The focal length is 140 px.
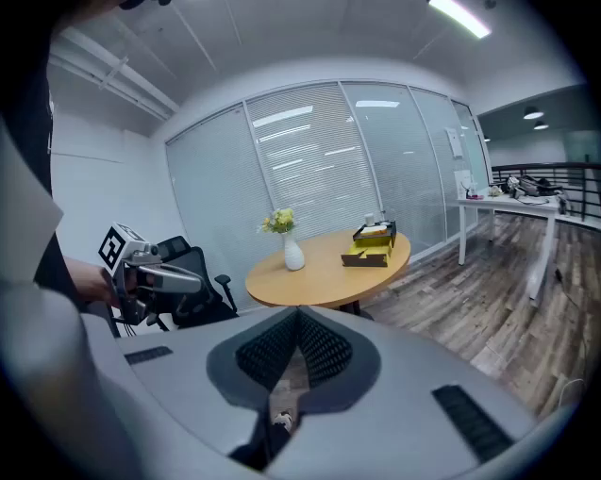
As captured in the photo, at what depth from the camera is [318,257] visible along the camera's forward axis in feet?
2.690

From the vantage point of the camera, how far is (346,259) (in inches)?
23.64

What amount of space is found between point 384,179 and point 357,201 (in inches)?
16.91

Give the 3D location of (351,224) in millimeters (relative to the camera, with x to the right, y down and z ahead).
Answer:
(551, -163, 1483)

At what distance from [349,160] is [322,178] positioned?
368mm

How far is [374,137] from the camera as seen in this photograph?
4.216 feet

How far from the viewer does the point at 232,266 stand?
1.491 m

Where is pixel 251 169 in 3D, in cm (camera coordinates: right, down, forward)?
(-49.6, -71.5, 130.9)

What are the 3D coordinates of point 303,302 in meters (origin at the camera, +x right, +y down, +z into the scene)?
(0.009, 0.211, 0.460)

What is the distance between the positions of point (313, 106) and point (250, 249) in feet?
5.614

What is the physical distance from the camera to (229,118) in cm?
117.0

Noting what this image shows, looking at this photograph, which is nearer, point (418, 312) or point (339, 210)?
point (418, 312)

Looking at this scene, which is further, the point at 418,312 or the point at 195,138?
the point at 195,138

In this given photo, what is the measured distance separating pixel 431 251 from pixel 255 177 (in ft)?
8.113

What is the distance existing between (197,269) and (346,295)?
129.2cm

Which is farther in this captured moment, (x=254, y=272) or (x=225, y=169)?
(x=225, y=169)

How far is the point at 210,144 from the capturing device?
48.07 inches

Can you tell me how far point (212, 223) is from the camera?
4.568 feet

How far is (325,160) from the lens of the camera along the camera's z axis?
133.5 centimetres

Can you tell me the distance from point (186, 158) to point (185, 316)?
1639 millimetres

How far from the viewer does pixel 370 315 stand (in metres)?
1.115
